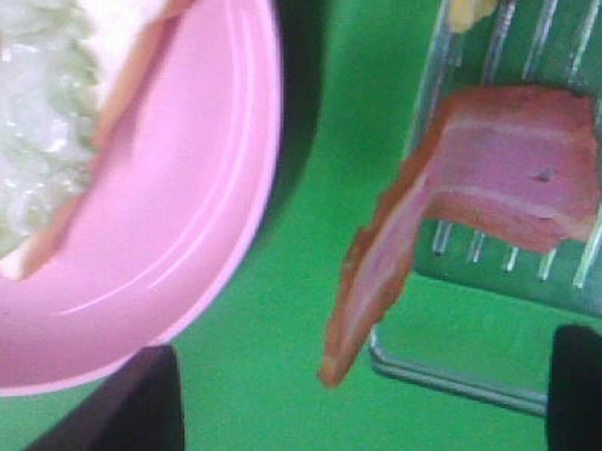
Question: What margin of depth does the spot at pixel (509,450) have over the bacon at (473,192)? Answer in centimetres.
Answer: 3.8 cm

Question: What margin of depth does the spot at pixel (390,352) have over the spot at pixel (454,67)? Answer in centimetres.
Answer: 3.9 cm

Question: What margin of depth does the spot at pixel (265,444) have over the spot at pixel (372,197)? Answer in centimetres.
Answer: 4.3 cm

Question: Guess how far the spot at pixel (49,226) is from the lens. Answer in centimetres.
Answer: 23.3 cm

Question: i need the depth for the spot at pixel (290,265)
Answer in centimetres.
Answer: 24.9 cm

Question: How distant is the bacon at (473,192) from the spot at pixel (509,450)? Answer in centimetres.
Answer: 9.6 cm

